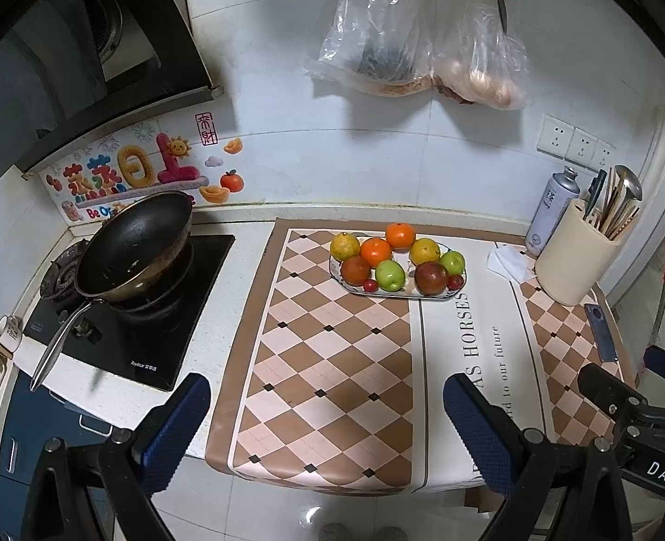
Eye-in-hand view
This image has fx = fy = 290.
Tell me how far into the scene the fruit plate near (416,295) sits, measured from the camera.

approximately 52.8 centimeters

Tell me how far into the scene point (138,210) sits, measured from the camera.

approximately 58.2 centimeters

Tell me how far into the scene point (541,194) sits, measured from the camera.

approximately 57.0 centimeters

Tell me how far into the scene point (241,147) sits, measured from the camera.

approximately 58.3 centimeters

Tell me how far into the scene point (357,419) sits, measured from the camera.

approximately 38.6 centimeters

